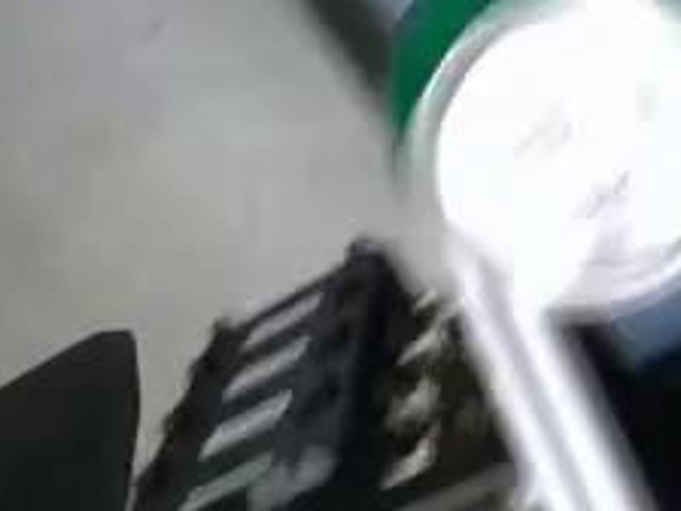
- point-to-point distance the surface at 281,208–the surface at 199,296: 18.5 centimetres
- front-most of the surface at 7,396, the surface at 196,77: the surface at 7,396
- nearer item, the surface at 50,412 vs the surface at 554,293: the surface at 50,412
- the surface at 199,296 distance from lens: 136.8 centimetres
